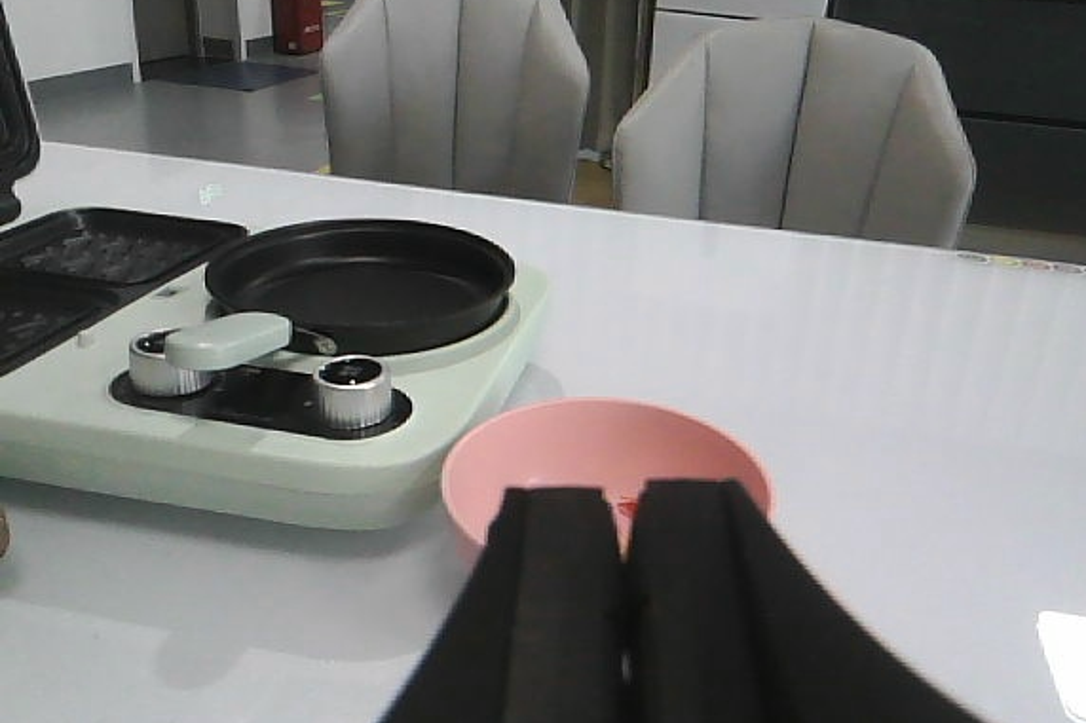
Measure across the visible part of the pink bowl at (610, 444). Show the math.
Physical size ~ 12.9 cm
Edge pixels: (442, 477), (759, 465)
Size in pixels = sqrt((759 - 442)**2 + (477 - 465)**2) = 317 px
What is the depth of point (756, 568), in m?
0.09
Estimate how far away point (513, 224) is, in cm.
85.1
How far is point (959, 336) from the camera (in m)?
0.68
